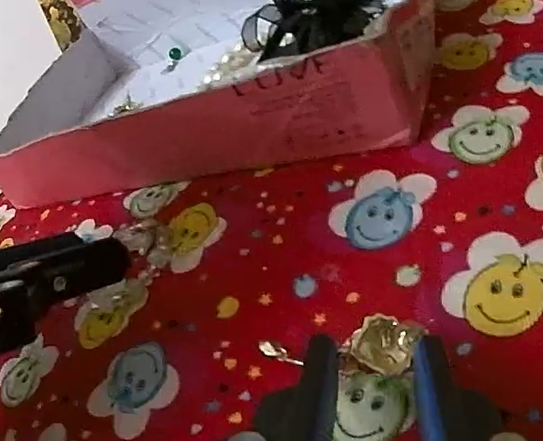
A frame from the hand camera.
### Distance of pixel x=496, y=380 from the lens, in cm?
About 12.3 cm

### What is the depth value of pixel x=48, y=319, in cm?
About 23.1 cm

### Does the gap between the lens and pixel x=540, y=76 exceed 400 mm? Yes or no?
No

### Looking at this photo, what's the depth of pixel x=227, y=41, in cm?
About 37.3 cm

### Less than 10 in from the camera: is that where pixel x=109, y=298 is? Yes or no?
Yes

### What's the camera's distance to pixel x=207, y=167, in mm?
About 242 mm

